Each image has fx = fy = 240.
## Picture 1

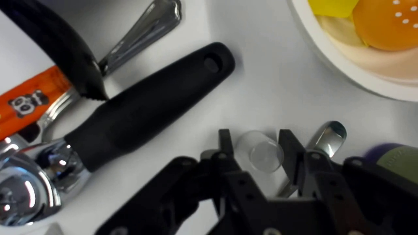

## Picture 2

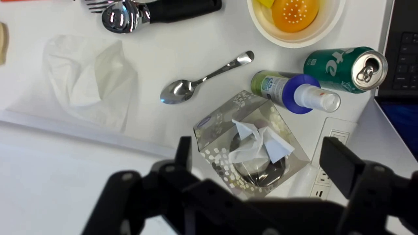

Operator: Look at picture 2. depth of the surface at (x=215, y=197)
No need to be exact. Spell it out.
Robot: nine centimetres
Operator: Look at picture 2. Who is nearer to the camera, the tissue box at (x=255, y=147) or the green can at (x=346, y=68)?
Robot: the tissue box
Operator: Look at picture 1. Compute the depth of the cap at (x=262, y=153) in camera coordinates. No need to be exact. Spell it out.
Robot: fifteen centimetres
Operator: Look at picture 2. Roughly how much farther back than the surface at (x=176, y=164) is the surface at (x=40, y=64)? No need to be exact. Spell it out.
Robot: twenty-five centimetres
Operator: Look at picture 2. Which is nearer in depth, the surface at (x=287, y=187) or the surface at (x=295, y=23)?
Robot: the surface at (x=295, y=23)
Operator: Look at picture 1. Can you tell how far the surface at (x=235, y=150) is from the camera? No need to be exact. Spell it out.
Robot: eighteen centimetres
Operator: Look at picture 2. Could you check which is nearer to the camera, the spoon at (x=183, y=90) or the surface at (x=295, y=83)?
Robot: the surface at (x=295, y=83)
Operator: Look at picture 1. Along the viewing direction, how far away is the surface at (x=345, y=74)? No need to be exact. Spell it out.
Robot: twelve centimetres
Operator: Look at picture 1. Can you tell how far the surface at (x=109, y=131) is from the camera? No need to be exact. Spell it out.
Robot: fourteen centimetres
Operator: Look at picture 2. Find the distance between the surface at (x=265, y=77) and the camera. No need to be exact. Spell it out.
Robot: thirty-seven centimetres
